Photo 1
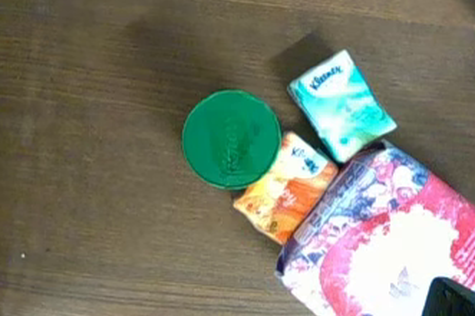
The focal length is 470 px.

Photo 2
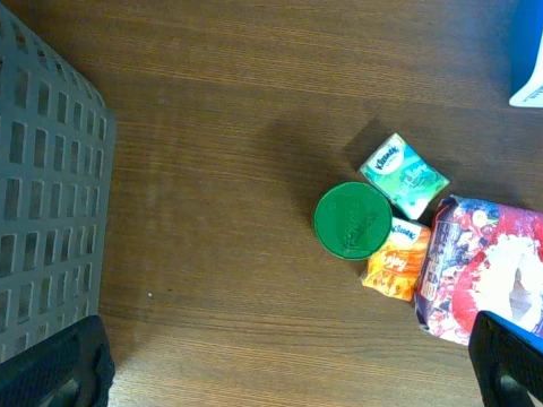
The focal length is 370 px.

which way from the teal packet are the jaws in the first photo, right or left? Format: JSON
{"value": "left"}
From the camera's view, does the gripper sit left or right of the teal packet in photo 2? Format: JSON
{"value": "left"}
